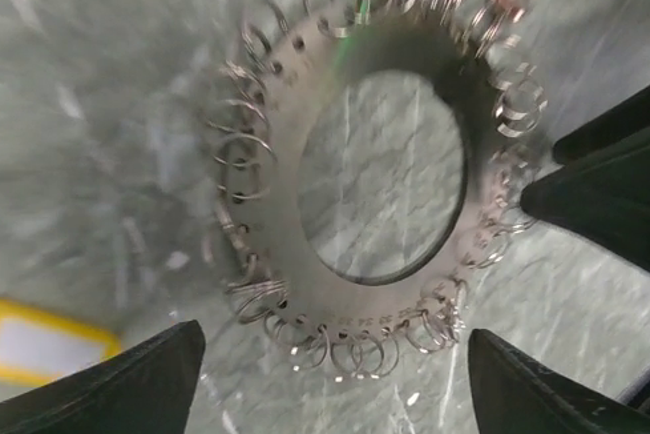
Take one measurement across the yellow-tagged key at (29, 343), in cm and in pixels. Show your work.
Actual size ≈ 2.4 cm
Edge pixels: (21, 384), (37, 307)
Apparent size = √((37 - 21)² + (384 - 307)²) = 79 px
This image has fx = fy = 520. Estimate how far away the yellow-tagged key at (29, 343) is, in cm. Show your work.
Distance from the camera = focal length × actual size / apparent size = 520 × 2.4 / 79 = 15.8 cm
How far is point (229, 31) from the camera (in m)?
0.165
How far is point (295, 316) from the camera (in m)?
0.209
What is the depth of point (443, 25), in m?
0.212
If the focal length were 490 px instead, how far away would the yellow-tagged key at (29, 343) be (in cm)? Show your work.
Distance from the camera = focal length × actual size / apparent size = 490 × 2.4 / 79 = 14.9 cm
